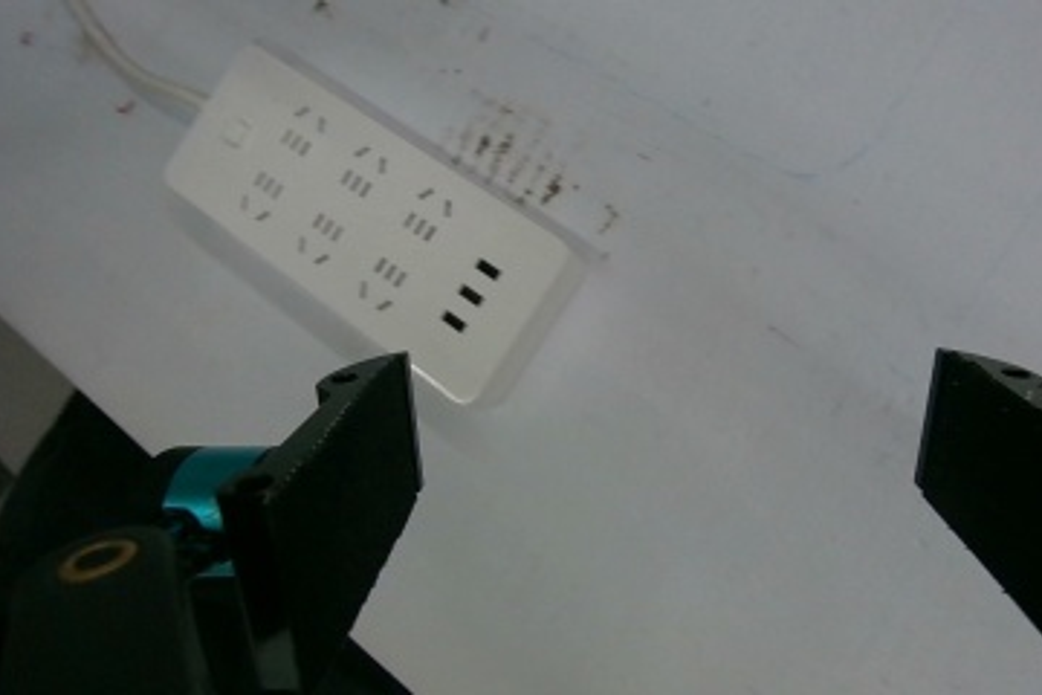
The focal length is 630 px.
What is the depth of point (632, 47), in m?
0.309
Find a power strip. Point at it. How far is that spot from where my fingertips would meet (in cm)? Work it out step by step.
Where the fingertips would meet: at (651, 383), depth: about 11.2 cm
Power strip: at (421, 256), depth: about 28.8 cm
Ahead = object depth - fingertip depth = 28.8 - 11.2 = 17.6 cm
Right of the fingertips: about -9.1 cm
Down from the fingertips: about -4.8 cm
Distance = sqrt(ahead^2 + right^2 + down^2) = sqrt(17.6^2 + (-9.1)^2 + (-4.8)^2) = 20.4 cm
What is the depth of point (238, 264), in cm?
34.3
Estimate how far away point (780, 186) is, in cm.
28.6
